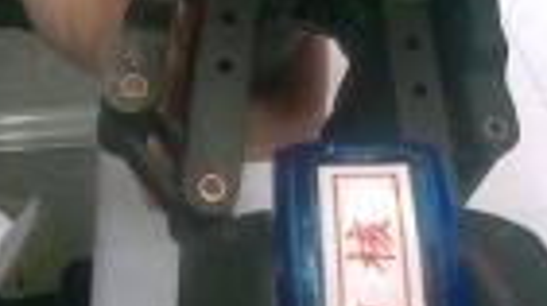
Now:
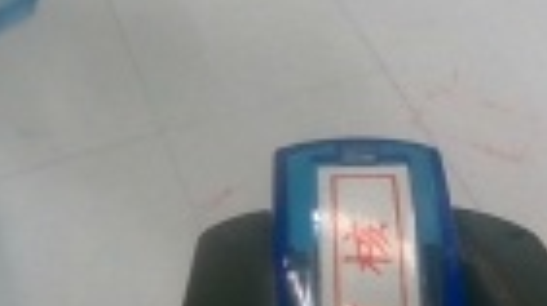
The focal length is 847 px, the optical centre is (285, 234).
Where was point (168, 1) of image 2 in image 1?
hidden
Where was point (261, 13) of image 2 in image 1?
hidden
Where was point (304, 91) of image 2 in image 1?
[514, 210]
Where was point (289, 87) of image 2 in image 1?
[499, 203]
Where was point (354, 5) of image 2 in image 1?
out of view
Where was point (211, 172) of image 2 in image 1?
hidden
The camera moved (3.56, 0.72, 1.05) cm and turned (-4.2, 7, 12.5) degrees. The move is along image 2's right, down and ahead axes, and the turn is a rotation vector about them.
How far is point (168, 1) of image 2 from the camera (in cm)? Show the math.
Match in image 1: hidden, so can't triangulate
Estimated depth: about 37.0 cm
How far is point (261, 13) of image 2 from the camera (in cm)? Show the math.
Match in image 1: hidden, so can't triangulate
Estimated depth: about 36.3 cm
